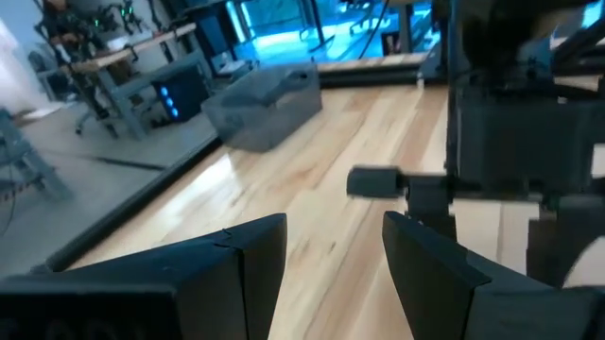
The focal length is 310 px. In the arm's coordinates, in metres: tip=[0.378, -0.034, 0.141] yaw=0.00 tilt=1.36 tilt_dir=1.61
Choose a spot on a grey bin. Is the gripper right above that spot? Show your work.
Grey bin: pixel (259, 110)
Going straight down, the gripper lands: below the image
Offset right in the image ≈ -0.098 m
Offset up in the image ≈ 0.365 m
Image right, in the arm's axes = (cos(yaw), sin(yaw)) = (cos(0.00), sin(0.00)) = (1.000, 0.000)
Image up, in the arm's axes = (-sin(yaw), cos(yaw)) = (0.000, 1.000)
Move = offset right × image right + offset up × image up = -0.098 × (1.000, 0.000) + 0.365 × (0.000, 1.000) = (-0.098, 0.365) m
New position = tip + move = (0.378, -0.034) + (-0.098, 0.365) = (0.280, 0.331) m
Length of the move = √((-0.098)² + 0.365²) = 0.378 m
Lined up (within 0.02 m)? 0.378 ≥ 0.02, so no
